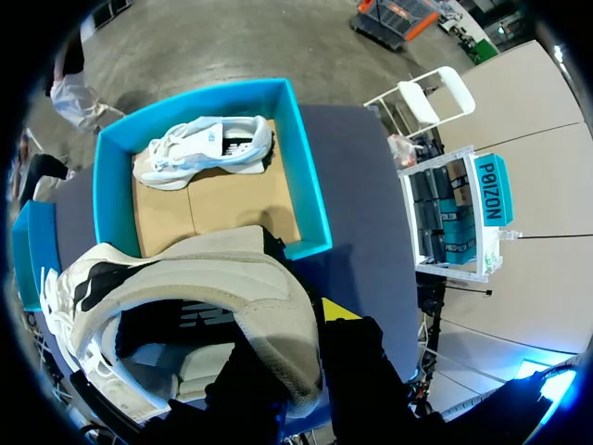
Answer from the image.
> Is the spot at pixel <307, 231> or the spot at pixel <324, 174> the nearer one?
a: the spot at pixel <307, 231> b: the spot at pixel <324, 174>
a
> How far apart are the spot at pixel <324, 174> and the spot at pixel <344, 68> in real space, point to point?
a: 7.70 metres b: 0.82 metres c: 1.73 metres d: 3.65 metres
c
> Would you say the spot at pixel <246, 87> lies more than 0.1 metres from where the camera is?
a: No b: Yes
b
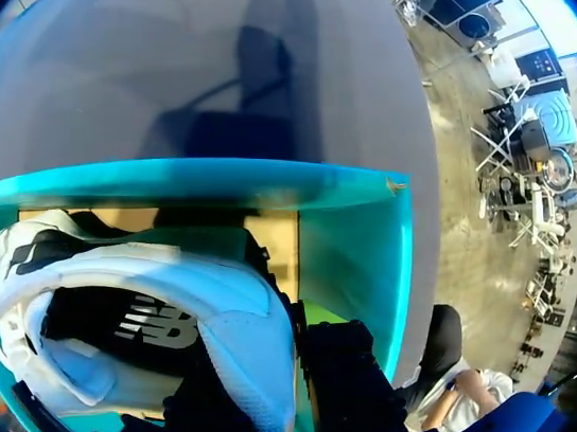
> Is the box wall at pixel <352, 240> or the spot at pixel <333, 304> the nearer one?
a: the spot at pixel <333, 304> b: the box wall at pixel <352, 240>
b
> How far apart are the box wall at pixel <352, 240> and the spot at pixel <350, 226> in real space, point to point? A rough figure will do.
0.01 metres
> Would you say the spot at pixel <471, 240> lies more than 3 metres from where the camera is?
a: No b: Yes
a
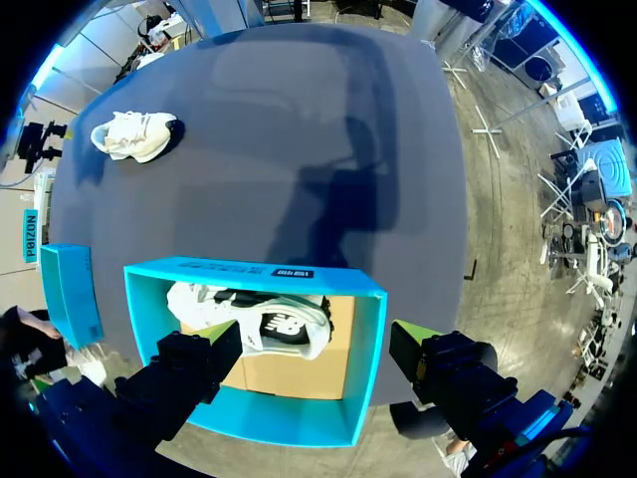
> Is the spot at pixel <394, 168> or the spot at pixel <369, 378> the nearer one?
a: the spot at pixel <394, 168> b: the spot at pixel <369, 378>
b
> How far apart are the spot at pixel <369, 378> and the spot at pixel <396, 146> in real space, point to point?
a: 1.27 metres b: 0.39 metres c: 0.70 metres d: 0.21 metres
b
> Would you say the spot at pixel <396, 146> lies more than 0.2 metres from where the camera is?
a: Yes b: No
a
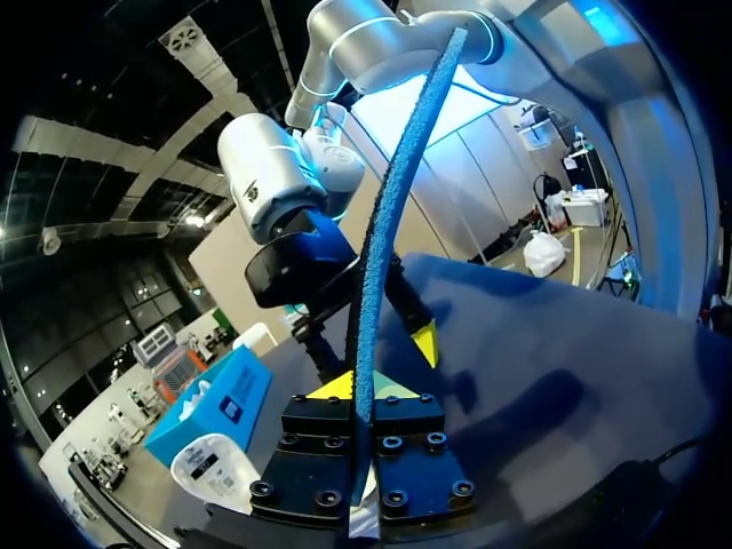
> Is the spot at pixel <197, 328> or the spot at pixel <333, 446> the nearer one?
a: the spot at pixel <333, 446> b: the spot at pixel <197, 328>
a
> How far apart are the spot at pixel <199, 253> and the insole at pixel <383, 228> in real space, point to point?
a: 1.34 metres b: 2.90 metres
b
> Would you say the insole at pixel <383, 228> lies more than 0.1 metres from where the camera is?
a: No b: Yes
a
